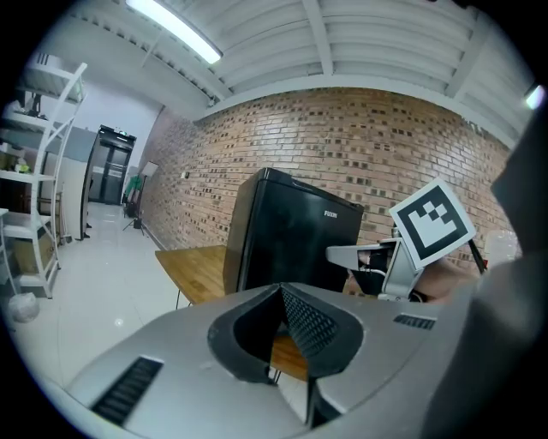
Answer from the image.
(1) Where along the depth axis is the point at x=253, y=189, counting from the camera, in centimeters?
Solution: About 30.3 cm
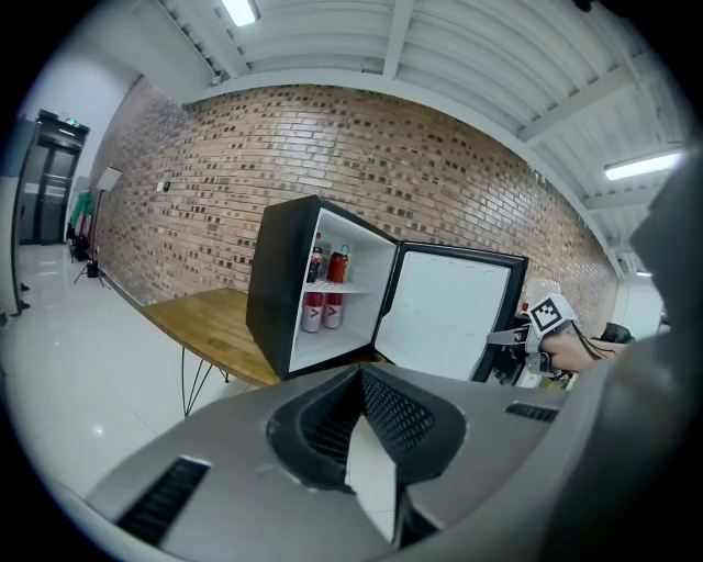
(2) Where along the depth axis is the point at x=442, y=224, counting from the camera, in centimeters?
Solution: About 103.2 cm
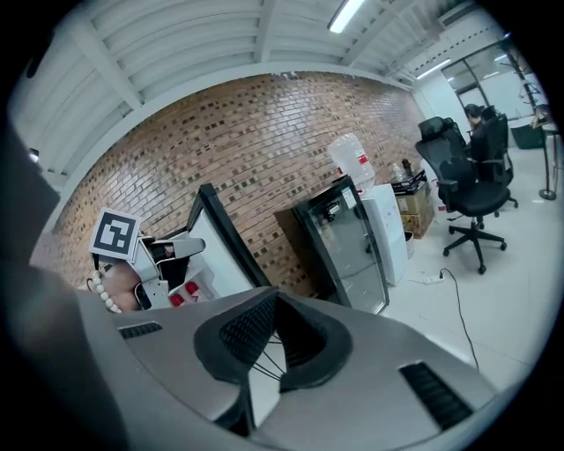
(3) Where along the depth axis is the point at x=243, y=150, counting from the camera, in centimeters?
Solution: About 102.2 cm
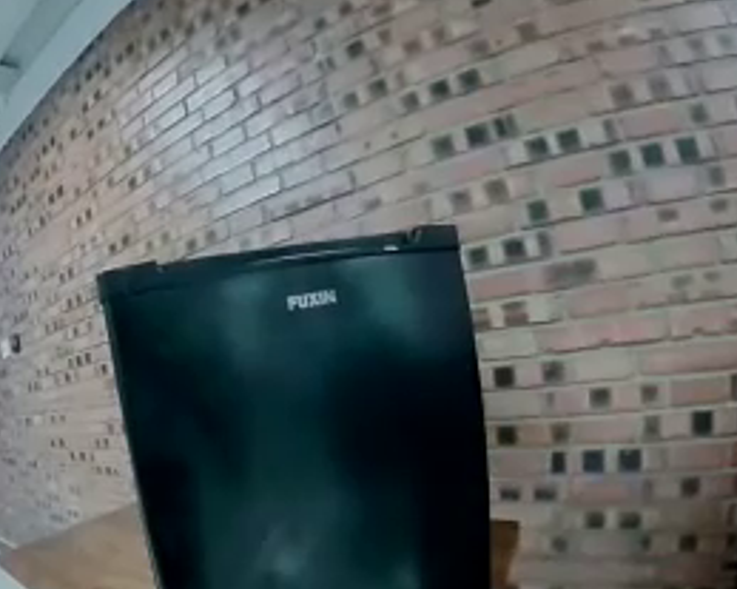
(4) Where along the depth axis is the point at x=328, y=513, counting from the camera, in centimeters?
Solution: About 42.3 cm
